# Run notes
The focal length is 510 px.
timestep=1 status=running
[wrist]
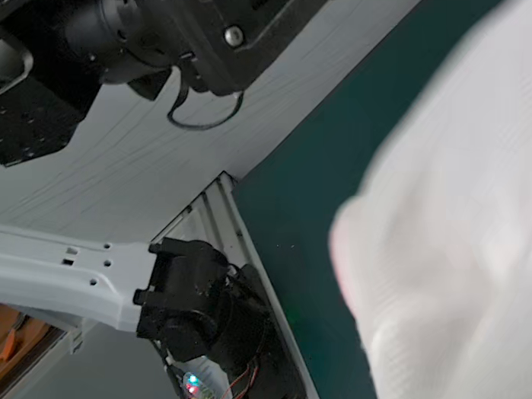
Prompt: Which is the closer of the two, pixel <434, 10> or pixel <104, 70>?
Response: pixel <104, 70>

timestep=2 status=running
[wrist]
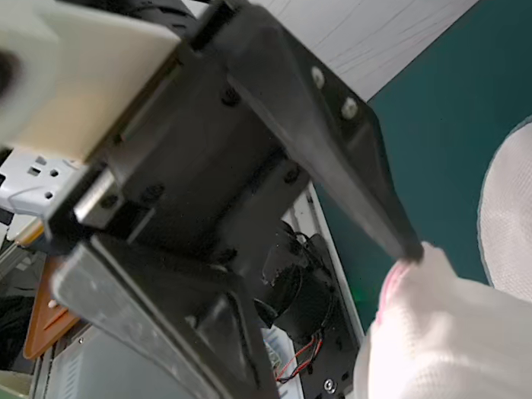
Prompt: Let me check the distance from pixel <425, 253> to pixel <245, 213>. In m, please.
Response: 0.071 m

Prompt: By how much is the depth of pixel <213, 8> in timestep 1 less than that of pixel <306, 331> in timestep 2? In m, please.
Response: 0.346 m

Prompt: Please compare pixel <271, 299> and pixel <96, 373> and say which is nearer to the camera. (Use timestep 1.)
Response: pixel <271, 299>

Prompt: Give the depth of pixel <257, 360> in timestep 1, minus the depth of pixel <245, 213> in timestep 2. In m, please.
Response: 0.364 m

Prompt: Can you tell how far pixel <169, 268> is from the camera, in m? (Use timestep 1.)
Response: 0.507 m

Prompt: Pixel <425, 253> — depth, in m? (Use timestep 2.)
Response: 0.152 m

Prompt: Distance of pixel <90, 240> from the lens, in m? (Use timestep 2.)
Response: 0.180 m

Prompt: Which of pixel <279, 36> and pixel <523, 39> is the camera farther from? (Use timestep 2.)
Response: pixel <523, 39>

